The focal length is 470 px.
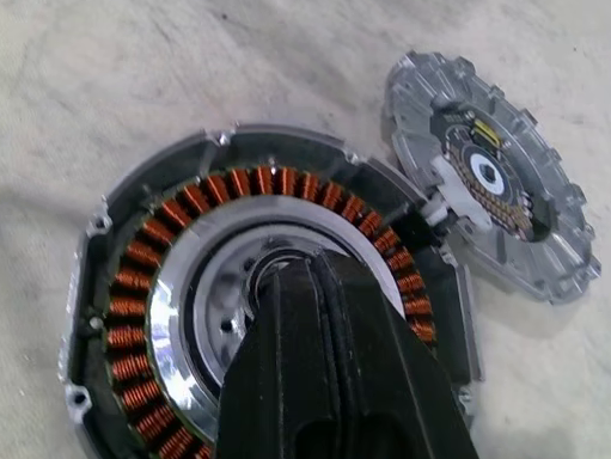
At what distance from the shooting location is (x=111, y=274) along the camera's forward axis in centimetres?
9.7

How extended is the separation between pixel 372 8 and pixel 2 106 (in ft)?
0.46

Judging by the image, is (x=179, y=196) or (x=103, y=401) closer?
(x=103, y=401)

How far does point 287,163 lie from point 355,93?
61 mm

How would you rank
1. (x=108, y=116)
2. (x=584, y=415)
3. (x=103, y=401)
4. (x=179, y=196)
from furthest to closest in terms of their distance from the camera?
(x=584, y=415) → (x=108, y=116) → (x=179, y=196) → (x=103, y=401)

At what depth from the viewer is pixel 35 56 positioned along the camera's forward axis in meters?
0.13

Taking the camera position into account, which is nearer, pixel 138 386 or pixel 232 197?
pixel 138 386

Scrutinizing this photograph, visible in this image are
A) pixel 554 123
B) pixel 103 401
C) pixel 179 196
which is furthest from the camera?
pixel 554 123

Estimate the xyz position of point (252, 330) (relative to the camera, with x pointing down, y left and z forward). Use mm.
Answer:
(17, 9, 76)

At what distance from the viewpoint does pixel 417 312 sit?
0.394ft

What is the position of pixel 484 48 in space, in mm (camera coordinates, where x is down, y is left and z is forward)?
(-77, -76, 205)

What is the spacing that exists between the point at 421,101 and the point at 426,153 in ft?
0.08

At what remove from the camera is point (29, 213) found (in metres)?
0.11

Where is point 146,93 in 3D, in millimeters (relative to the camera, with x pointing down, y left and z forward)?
(-41, 48, 139)

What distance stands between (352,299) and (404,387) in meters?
0.02

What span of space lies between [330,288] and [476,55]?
0.16 m

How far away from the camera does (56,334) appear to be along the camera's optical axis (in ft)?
0.35

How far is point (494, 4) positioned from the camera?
219 millimetres

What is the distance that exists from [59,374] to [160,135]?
0.07 m

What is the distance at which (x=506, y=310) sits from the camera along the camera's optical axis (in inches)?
6.24

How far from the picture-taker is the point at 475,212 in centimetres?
13.2

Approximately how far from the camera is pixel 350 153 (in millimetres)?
123
